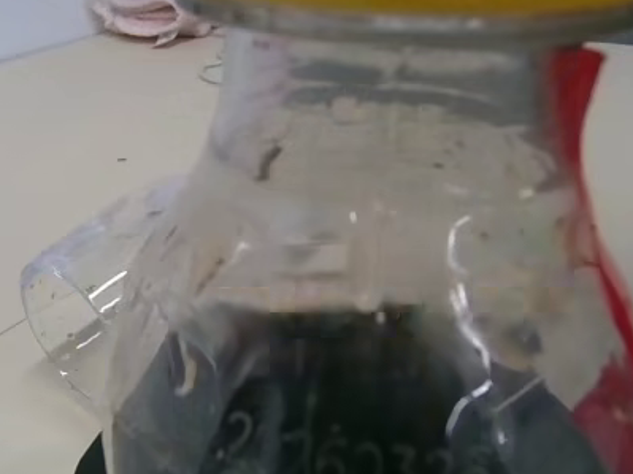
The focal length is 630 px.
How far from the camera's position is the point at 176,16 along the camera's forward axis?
644 millimetres

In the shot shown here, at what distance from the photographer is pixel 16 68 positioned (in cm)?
59.8

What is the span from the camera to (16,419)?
21.0cm

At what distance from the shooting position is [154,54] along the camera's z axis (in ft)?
2.043

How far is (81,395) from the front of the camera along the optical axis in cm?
21.9

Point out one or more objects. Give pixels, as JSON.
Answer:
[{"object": "bottle", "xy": [398, 357]}]
